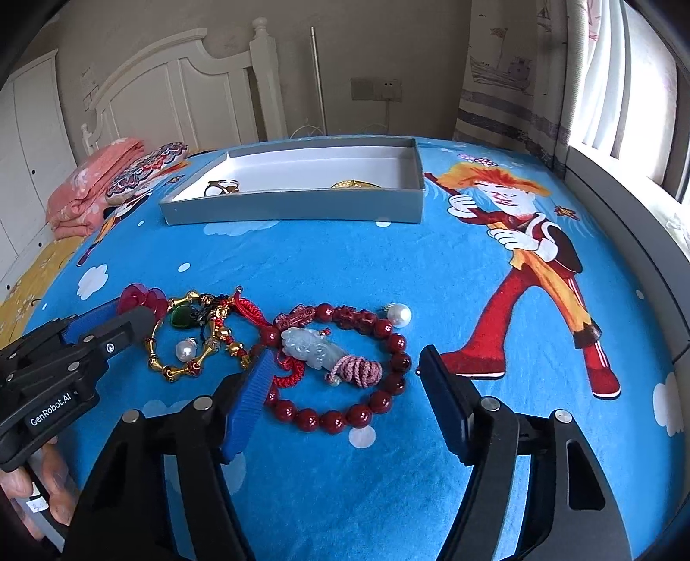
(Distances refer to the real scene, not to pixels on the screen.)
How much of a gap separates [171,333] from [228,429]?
131 millimetres

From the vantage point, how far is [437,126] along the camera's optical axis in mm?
794

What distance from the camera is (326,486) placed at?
95mm

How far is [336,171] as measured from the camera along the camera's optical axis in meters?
0.312

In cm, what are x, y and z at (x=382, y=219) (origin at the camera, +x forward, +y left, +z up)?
(22.4, -3.0, 5.7)

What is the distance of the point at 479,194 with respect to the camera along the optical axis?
25.9 centimetres

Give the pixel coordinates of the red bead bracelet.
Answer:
(358, 414)

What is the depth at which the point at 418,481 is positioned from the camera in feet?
0.305

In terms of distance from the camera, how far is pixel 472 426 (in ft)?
0.216

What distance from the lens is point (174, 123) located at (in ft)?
2.851

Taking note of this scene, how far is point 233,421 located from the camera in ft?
0.227

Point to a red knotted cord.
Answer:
(245, 308)

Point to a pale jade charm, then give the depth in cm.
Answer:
[308,348], 13.3 cm

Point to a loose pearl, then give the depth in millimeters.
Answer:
[184,350], 139 millimeters

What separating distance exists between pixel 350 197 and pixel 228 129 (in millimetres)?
1015

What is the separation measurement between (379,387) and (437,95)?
3.172 ft

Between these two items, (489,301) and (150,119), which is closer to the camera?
(489,301)

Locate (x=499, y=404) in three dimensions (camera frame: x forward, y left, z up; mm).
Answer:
(68, -48, -38)

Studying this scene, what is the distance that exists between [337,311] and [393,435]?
76 mm

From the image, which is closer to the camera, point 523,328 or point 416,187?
point 523,328

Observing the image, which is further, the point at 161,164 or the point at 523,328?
the point at 161,164
